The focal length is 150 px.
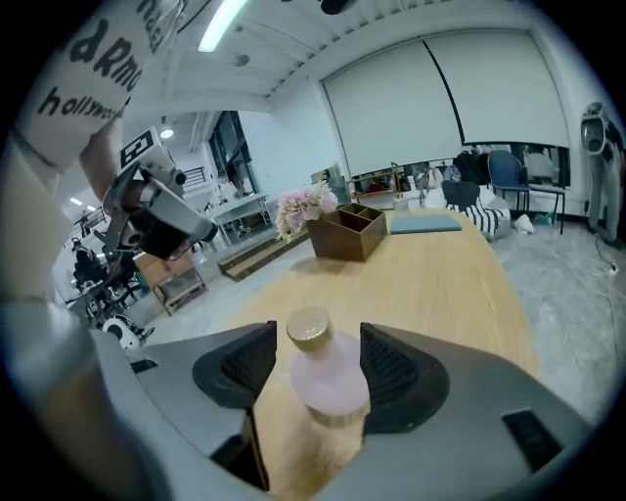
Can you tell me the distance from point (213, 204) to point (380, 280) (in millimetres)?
8530

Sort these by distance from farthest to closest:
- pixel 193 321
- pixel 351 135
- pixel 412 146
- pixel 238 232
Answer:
pixel 238 232
pixel 351 135
pixel 412 146
pixel 193 321

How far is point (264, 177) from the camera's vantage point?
3470mm

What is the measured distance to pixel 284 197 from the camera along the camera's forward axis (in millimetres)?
360

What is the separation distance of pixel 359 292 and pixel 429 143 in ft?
8.03

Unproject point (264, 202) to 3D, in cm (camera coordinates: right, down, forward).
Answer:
(-123.9, -118.0, 333.8)

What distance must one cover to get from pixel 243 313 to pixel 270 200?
352.2cm

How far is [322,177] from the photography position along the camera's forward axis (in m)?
2.46

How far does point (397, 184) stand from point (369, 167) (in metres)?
0.66

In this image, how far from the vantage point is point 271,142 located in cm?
280.9

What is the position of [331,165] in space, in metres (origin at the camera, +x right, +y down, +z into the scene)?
(0.260, -1.471, 2.324)

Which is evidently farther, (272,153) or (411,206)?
(272,153)

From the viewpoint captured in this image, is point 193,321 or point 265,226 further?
point 265,226

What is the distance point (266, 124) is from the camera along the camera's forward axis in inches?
103.26

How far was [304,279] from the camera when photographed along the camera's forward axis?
0.35m

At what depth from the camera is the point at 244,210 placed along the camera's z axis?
303.5cm

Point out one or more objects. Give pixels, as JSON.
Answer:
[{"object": "bottle", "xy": [327, 383]}, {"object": "gold cap", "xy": [309, 330]}]

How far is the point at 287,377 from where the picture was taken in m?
0.15
